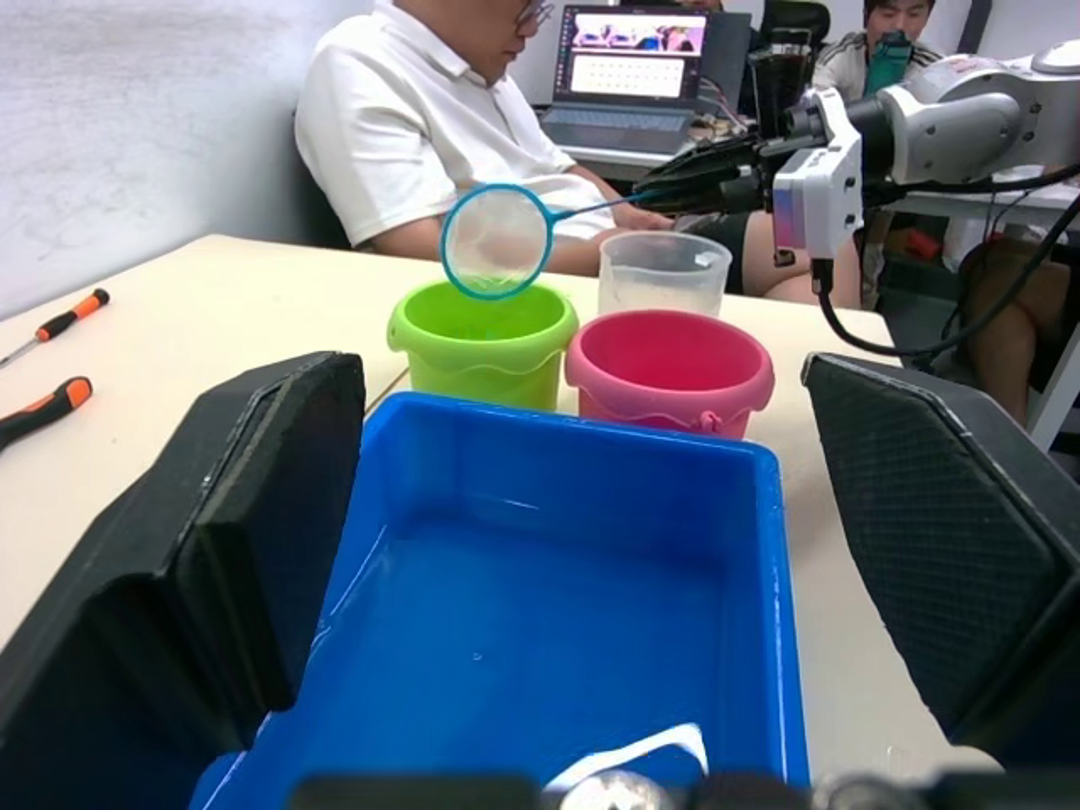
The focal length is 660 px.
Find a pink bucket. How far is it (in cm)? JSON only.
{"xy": [653, 370], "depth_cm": 40.4}
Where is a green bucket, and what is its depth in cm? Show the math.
Pixel: (481, 350)
Endpoints: (390, 323), (562, 351)
Apparent size = √((562 − 390)² + (351 − 323)²) = 174 px
Actual size ≈ 10.0 cm
Depth = focal length × actual size ÷ apparent size = 660 × 10.0 ÷ 174 = 37.9 cm
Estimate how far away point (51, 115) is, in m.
0.613
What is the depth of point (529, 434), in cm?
31.7
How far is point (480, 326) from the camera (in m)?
0.437
